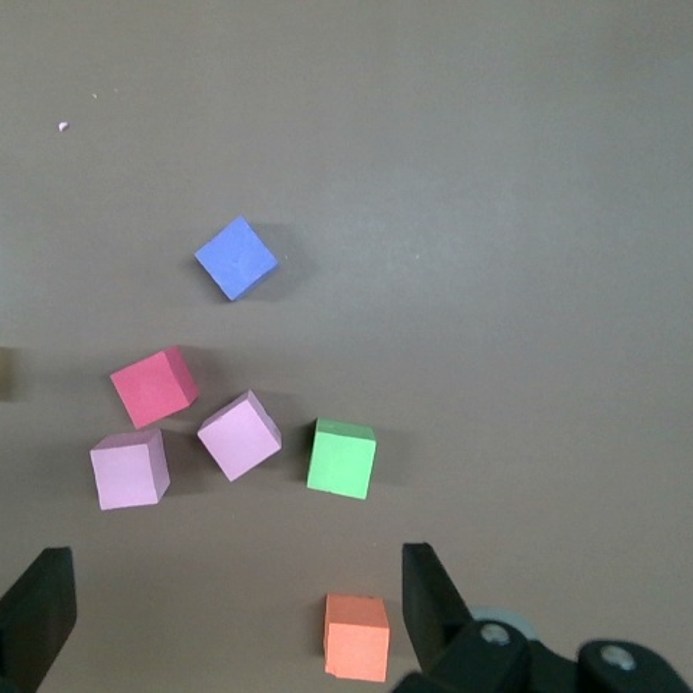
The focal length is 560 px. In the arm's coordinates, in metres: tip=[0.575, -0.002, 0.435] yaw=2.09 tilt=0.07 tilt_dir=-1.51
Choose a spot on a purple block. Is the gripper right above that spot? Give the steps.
Purple block: pixel (130, 462)
Where the gripper would land: (286, 368)
Error right in the image ≈ -0.154 m
Error up in the image ≈ -0.084 m
Image right, in the arm's axes = (cos(yaw), sin(yaw)) = (cos(2.09), sin(2.09)) = (-0.496, 0.868)
Image up, in the arm's axes = (-sin(yaw), cos(yaw)) = (-0.868, -0.496)
Move = error right × image right + error up × image up = -0.154 × (-0.496, 0.868) + (-0.084) × (-0.868, -0.496) = (0.149, -0.092) m
New position = tip + move = (0.575, -0.002) + (0.149, -0.092) = (0.724, -0.094) m
Distance to move = √(0.149² + (-0.092)²) = 0.175 m
Lined up (within 0.02 m)? 0.175 ≥ 0.02, so no
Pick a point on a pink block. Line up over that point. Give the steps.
Pink block: pixel (238, 433)
Where the gripper would land: (286, 368)
Error right in the image ≈ -0.046 m
Error up in the image ≈ -0.057 m
Image right, in the arm's axes = (cos(yaw), sin(yaw)) = (cos(2.09), sin(2.09)) = (-0.496, 0.868)
Image up, in the arm's axes = (-sin(yaw), cos(yaw)) = (-0.868, -0.496)
Move = error right × image right + error up × image up = -0.046 × (-0.496, 0.868) + (-0.057) × (-0.868, -0.496) = (0.072, -0.012) m
New position = tip + move = (0.575, -0.002) + (0.072, -0.012) = (0.647, -0.014) m
Distance to move = √(0.072² + (-0.012)²) = 0.073 m
Lined up before moving (within 0.02 m)? 0.073 ≥ 0.02, so no
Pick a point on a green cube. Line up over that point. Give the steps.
Green cube: pixel (345, 446)
Where the gripper would land: (286, 368)
Error right in the image ≈ 0.058 m
Error up in the image ≈ -0.071 m
Image right, in the arm's axes = (cos(yaw), sin(yaw)) = (cos(2.09), sin(2.09)) = (-0.496, 0.868)
Image up, in the arm's axes = (-sin(yaw), cos(yaw)) = (-0.868, -0.496)
Move = error right × image right + error up × image up = 0.058 × (-0.496, 0.868) + (-0.071) × (-0.868, -0.496) = (0.033, 0.086) m
New position = tip + move = (0.575, -0.002) + (0.033, 0.086) = (0.608, 0.084) m
Distance to move = √(0.033² + 0.086²) = 0.092 m
Lined up before moving (within 0.02 m)? 0.092 ≥ 0.02, so no
